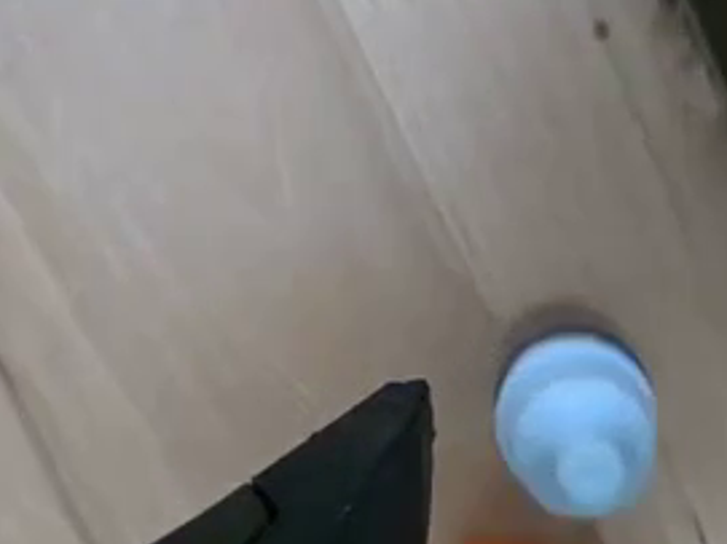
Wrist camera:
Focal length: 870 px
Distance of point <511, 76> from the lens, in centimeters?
~12.0 cm
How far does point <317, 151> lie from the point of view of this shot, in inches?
~4.9 in
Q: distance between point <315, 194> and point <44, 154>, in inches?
~1.5 in
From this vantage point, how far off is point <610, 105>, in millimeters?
~118 mm
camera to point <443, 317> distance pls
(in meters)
~0.124 m
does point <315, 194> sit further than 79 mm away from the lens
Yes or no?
yes
